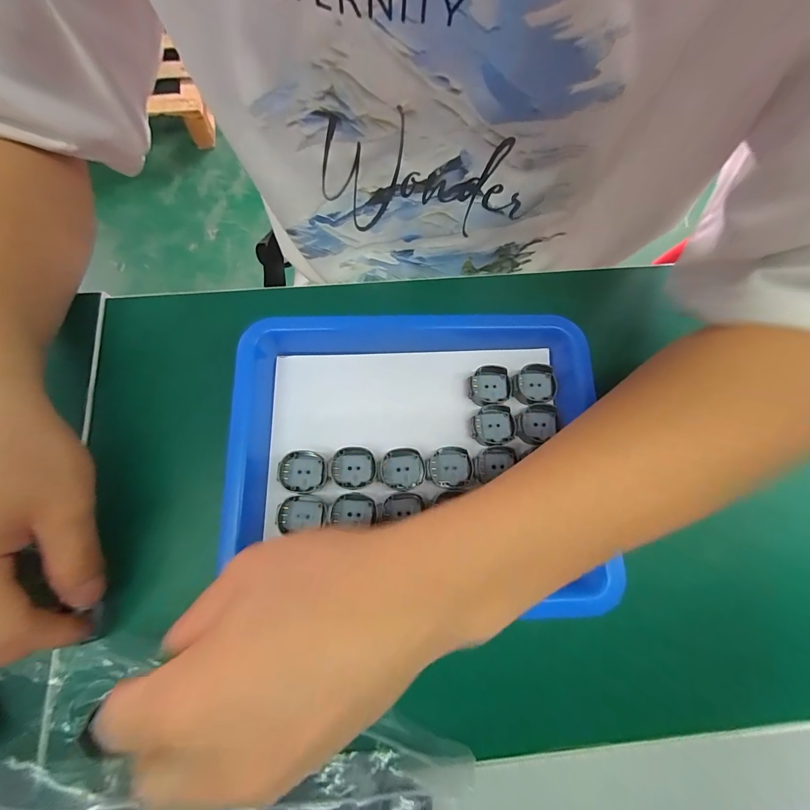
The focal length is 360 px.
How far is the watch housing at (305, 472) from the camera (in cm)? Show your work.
Edge pixels: (277, 472), (326, 472)
Physical size ≈ 3.0 cm
Apparent size = 326 - 277 = 49 px
Depth = focal length * physical size / apparent size = 360 * 3.0 / 49 = 22.0 cm
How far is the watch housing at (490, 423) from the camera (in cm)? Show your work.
Edge pixels: (471, 425), (515, 425)
Physical size ≈ 2.8 cm
Apparent size = 515 - 471 = 44 px
Depth = focal length * physical size / apparent size = 360 * 2.8 / 44 = 22.9 cm
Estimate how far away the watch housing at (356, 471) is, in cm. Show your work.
Edge pixels: (330, 468), (376, 468)
Physical size ≈ 2.8 cm
Apparent size = 376 - 330 = 46 px
Depth = focal length * physical size / apparent size = 360 * 2.8 / 46 = 21.9 cm
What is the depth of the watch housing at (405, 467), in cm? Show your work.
Edge pixels: (379, 469), (424, 469)
Physical size ≈ 2.7 cm
Apparent size = 424 - 379 = 45 px
Depth = focal length * physical size / apparent size = 360 * 2.7 / 45 = 21.6 cm
